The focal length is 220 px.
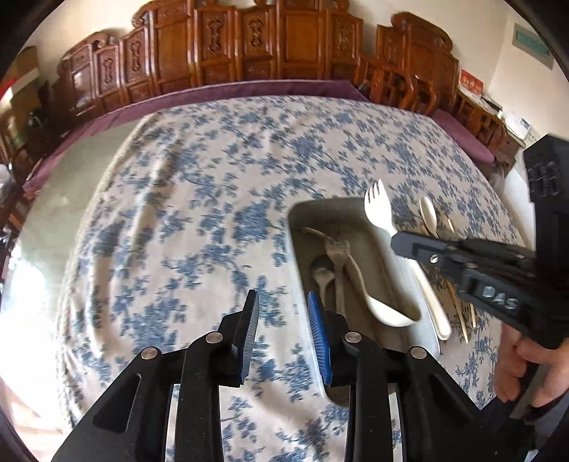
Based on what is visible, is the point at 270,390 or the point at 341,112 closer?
the point at 270,390

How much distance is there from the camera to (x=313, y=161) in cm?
35.8

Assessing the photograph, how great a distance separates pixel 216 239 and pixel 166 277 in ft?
0.261

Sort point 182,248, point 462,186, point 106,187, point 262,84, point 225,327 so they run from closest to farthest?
point 225,327 < point 182,248 < point 106,187 < point 462,186 < point 262,84

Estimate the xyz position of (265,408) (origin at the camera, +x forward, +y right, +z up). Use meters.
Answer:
(0.168, -0.019, -0.163)

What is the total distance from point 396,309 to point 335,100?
0.593 metres

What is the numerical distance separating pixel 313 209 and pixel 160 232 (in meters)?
0.208

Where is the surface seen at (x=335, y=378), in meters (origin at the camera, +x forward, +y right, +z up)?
(0.059, 0.017, -0.044)

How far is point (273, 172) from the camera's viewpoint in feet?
1.116

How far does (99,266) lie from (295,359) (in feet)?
0.959

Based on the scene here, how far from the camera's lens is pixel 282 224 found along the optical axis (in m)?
0.287

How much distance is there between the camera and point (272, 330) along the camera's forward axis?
21.3cm

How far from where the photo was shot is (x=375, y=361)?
6.0cm

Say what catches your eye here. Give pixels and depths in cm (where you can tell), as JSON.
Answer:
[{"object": "cream spoon", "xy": [377, 302], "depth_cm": 19.2}, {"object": "grey tray", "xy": [359, 208]}, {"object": "metal fork", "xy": [338, 265], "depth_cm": 23.2}, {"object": "blue-flowered tablecloth", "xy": [199, 220], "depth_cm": 28.3}, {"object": "metal spoon", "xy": [322, 275], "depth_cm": 24.8}]

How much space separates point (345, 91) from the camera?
2.905ft

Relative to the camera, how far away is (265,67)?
2.962 ft

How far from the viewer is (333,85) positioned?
920 mm

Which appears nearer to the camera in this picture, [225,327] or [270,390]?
[225,327]
